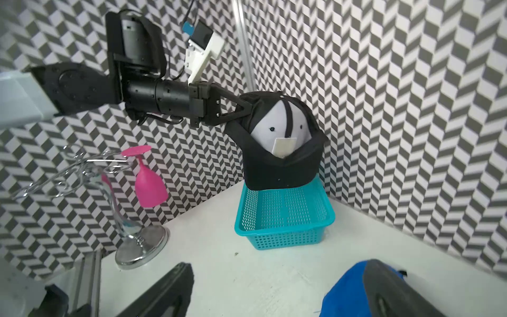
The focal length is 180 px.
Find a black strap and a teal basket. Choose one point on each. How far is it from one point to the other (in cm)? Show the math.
Black strap: at (286, 102), depth ≈ 36.6 cm
Teal basket: at (282, 218), depth ≈ 58.9 cm
Difference across the image ≈ 28.8 cm
Depth difference = 58.9 - 36.6 = 22.3 cm
Straight-line distance = √(difference across the image² + depth difference²) = √(28.8² + 22.3²) = 36.4 cm
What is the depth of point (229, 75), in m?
0.728
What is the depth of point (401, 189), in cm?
46.0
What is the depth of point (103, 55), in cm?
48.6
